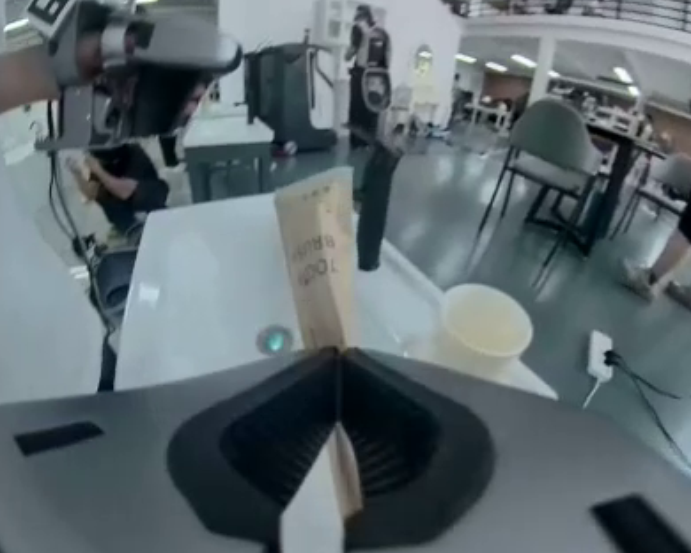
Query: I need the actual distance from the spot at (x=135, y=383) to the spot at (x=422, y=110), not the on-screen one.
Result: 529 cm
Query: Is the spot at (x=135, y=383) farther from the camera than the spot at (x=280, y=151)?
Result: Nope
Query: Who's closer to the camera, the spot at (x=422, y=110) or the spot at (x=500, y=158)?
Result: The spot at (x=500, y=158)
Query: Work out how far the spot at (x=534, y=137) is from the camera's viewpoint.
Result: 99 cm
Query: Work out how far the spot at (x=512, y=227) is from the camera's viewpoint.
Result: 160 cm
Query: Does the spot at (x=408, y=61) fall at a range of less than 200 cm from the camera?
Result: Nope
